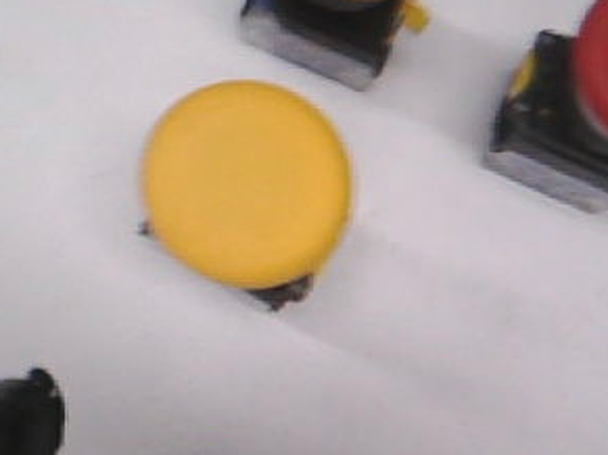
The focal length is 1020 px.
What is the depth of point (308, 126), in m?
0.19
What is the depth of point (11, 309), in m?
0.24
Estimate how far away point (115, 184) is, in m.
0.25
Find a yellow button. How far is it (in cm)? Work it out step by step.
Position in the image: (247, 174)
Edge pixels: (247, 82), (247, 289)
Size in the image = 289 - 82 = 207 px
Physical size ≈ 3.7 cm
Depth = focal length · physical size / size in the image = 1020 · 3.7 / 207 = 18.2 cm
